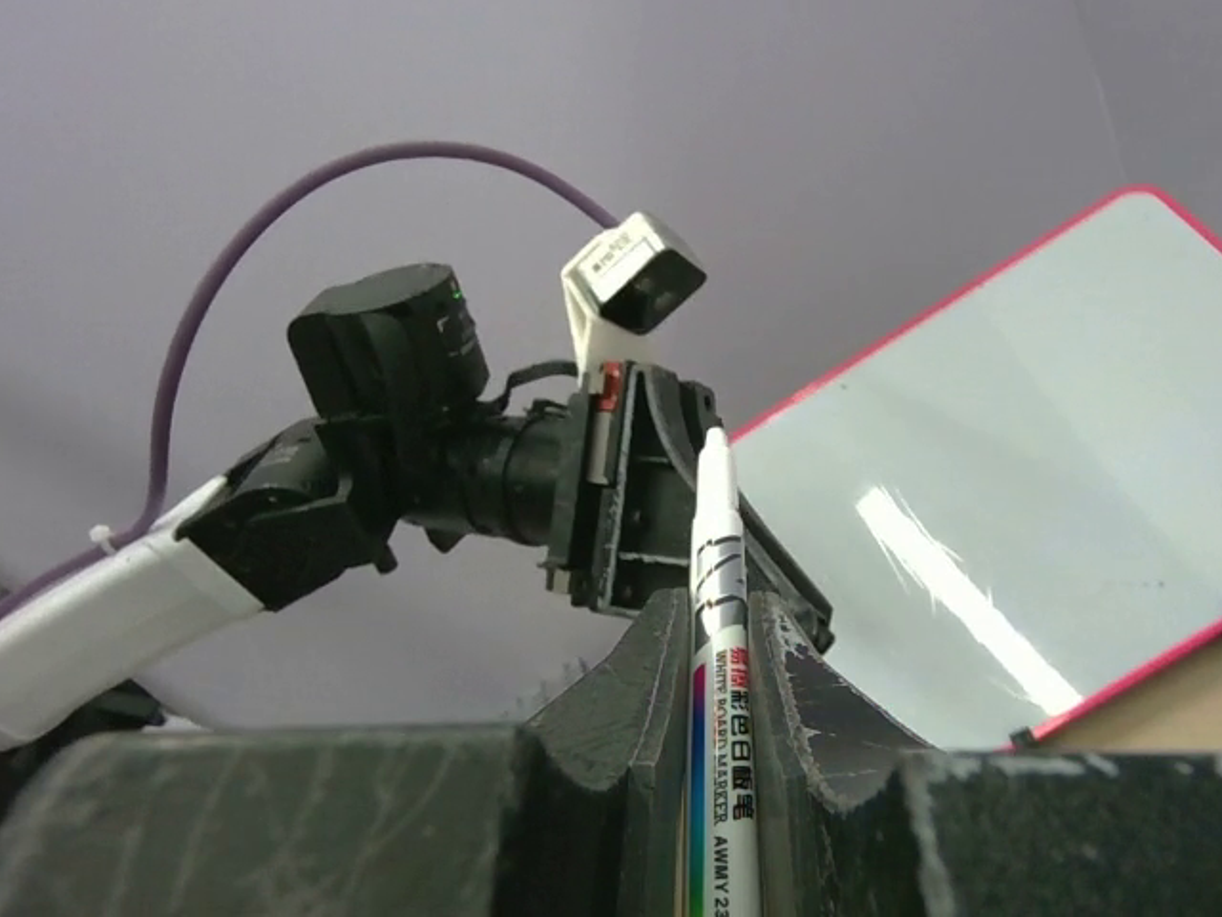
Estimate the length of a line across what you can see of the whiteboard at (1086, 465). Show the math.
Actual size ≈ 29.6 cm
Endpoints: (975, 283), (1197, 645)
Size in the image = √((1197 - 975)² + (645 - 283)²) = 425 px
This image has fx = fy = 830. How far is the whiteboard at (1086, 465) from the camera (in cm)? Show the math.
Depth = focal length × actual size / size in the image = 830 × 29.6 / 425 = 57.8 cm
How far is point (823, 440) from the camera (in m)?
0.63
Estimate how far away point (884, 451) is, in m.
0.61
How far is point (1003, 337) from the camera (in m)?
0.61
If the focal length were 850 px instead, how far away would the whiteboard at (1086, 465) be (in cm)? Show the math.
Depth = focal length × actual size / size in the image = 850 × 29.6 / 425 = 59.2 cm
